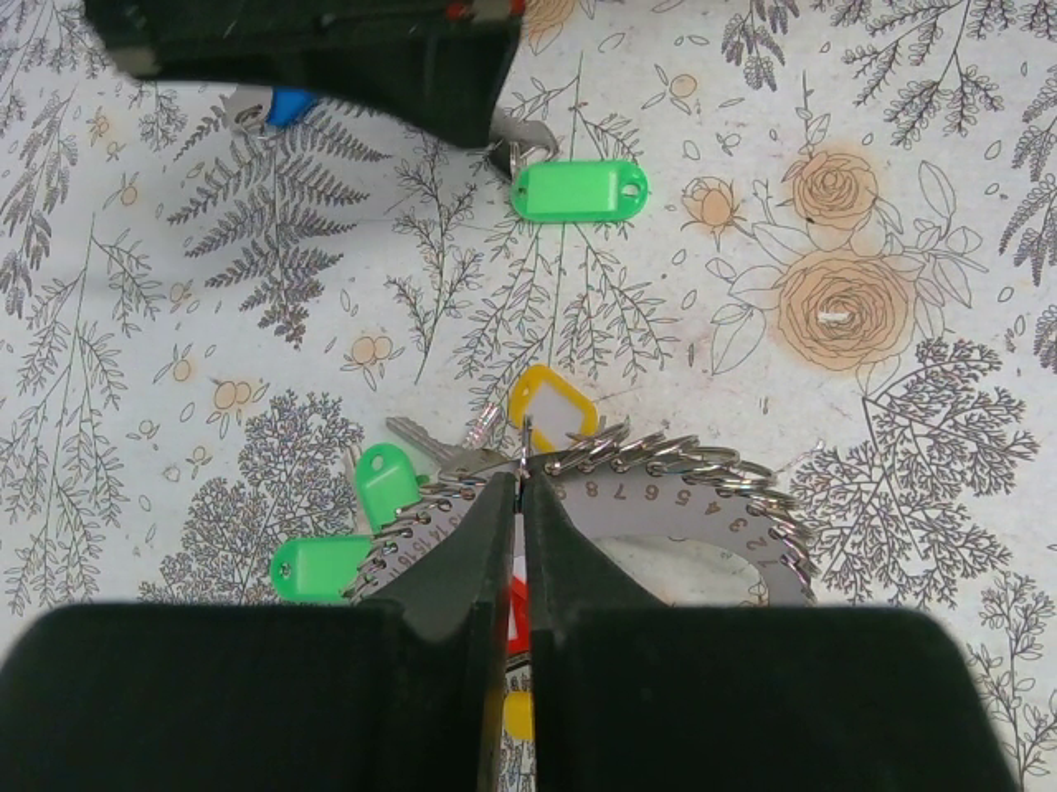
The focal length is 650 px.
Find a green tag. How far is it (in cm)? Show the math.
Pixel: (582, 190)
Endpoints: (512, 191), (646, 191)
Span in pixels = 646 - 512 = 134 px
Real span ≈ 4.7 cm
Distance = focal length * real span / span in pixels = 650 * 4.7 / 134 = 22.8 cm
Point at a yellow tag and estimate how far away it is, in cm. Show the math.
Pixel: (559, 411)
Endpoints: (534, 427), (574, 388)
Span in pixels = sqrt((574 - 534)^2 + (427 - 388)^2) = 56 px
Real span ≈ 1.8 cm
Distance = focal length * real span / span in pixels = 650 * 1.8 / 56 = 20.9 cm
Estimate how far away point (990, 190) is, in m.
0.199
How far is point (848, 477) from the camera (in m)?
0.193
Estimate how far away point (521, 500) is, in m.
0.134
